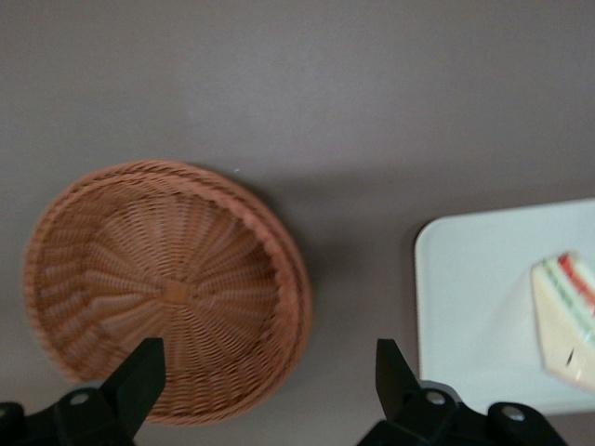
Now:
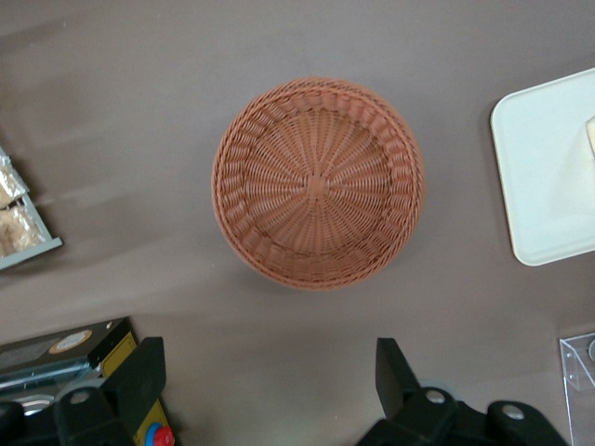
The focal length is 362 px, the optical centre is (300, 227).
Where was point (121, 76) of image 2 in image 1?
out of view
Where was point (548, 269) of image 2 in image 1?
hidden
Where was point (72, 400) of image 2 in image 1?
on the gripper
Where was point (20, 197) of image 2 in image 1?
out of view
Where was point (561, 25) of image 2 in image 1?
[516, 144]
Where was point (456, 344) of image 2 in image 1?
out of view
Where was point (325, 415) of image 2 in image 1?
out of view
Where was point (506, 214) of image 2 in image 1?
[420, 356]
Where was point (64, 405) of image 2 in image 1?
on the gripper
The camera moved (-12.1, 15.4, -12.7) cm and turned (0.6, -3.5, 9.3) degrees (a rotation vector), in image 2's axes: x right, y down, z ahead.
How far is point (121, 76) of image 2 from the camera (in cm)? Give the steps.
Match in image 1: out of view, so can't triangulate
Depth by eye ≈ 52.1 cm
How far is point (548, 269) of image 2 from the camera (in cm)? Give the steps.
Match in image 1: hidden, so can't triangulate
Depth by eye ≈ 57.1 cm
